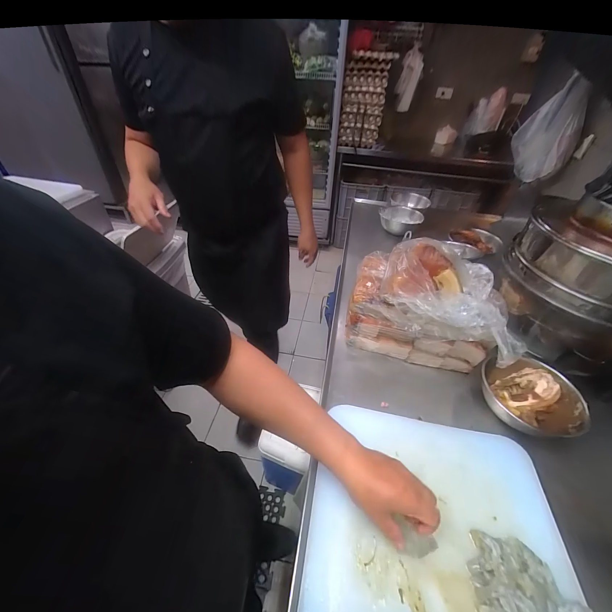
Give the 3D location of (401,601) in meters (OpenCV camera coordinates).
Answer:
(0.115, 0.355, 0.338)

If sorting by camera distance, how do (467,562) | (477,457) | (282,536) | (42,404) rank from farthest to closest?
1. (282,536)
2. (477,457)
3. (467,562)
4. (42,404)

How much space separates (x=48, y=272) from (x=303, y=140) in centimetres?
84.4

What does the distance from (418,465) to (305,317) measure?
1.491 metres

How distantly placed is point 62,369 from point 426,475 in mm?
493

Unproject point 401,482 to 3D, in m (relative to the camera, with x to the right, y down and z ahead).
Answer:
(0.120, 0.223, 0.356)

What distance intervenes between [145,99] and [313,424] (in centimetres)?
87.8

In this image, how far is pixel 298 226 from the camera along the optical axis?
3.425ft

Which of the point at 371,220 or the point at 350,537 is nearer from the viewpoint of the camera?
the point at 350,537

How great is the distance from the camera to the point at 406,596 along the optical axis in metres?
0.342

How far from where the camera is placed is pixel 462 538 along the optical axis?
39.3 cm

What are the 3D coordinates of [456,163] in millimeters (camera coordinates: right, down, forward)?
(1251, -1182, 2344)

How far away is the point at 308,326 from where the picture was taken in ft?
6.263

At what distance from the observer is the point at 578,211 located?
20.65 inches

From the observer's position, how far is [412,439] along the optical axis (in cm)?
47.7

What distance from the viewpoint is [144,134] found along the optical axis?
852mm

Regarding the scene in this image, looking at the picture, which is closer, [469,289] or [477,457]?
[477,457]

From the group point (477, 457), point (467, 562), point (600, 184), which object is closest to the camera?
point (467, 562)

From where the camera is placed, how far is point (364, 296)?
1.887 ft

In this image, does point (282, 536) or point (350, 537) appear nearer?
point (350, 537)

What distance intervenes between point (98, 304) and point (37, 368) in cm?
4.8

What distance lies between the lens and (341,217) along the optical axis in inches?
96.30

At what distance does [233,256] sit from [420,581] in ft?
3.060
